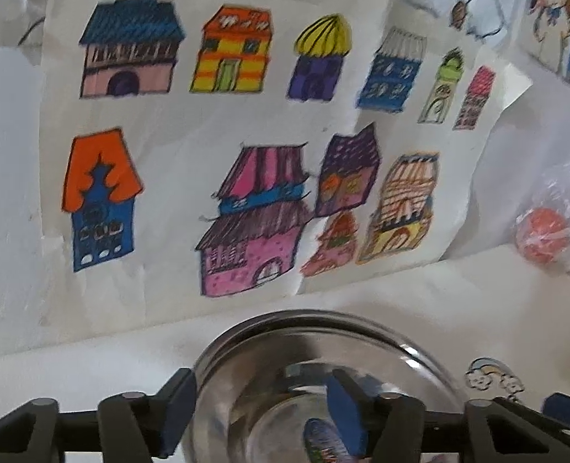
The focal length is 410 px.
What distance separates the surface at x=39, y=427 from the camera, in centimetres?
Estimated at 7.4 centimetres.
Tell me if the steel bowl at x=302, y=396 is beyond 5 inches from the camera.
yes
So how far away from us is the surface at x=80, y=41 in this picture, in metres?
Depth: 0.157 metres.
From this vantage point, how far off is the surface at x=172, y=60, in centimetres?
It's 18.7 centimetres away.
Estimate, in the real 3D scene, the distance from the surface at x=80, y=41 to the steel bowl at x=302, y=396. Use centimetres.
About 22.2 centimetres.
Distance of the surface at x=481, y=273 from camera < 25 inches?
yes
